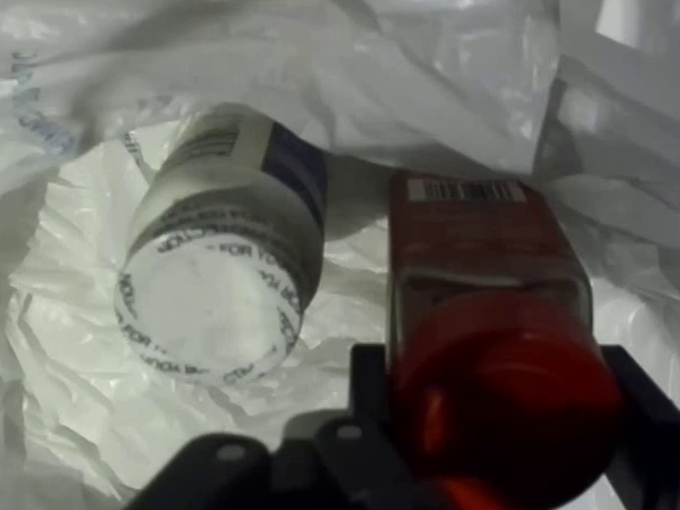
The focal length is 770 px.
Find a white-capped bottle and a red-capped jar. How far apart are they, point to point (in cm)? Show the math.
White-capped bottle: at (213, 282), depth ≈ 16.1 cm
Red-capped jar: at (494, 324), depth ≈ 14.2 cm
Gap across the image ≈ 5.5 cm
Depth gap = 16.1 - 14.2 = 1.9 cm
Distance = √(gap across the image² + depth gap²) = √(5.5² + 1.9²) = 5.8 cm
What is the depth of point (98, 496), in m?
0.308
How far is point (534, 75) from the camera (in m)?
0.147
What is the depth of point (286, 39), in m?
0.146
